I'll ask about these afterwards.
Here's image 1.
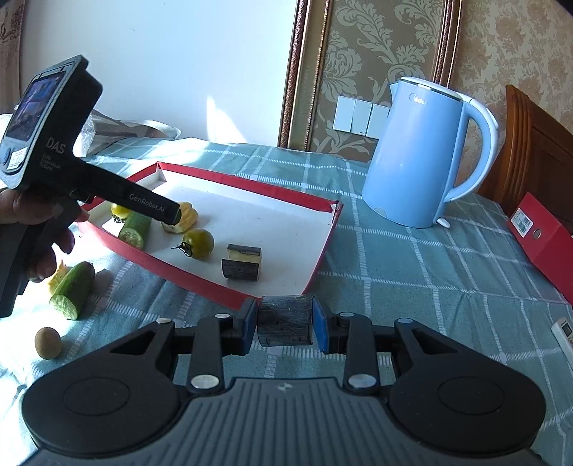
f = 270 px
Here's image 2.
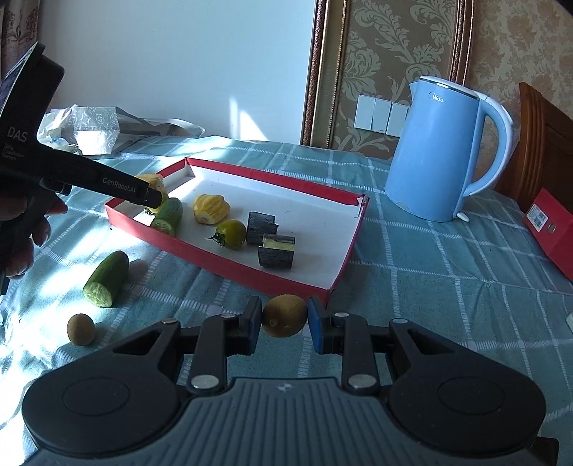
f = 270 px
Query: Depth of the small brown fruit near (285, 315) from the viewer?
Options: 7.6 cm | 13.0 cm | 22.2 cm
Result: 13.0 cm
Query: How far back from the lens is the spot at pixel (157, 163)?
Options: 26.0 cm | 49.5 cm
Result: 49.5 cm
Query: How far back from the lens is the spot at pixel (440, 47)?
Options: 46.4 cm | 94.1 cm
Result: 46.4 cm
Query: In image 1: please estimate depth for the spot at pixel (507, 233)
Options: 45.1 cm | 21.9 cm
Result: 45.1 cm
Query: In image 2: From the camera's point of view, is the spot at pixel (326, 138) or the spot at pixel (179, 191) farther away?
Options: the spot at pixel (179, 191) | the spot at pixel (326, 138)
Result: the spot at pixel (326, 138)
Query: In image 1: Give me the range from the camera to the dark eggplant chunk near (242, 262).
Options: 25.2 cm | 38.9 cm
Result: 25.2 cm
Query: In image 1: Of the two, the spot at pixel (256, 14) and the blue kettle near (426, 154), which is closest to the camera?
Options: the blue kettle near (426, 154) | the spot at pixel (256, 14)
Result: the blue kettle near (426, 154)
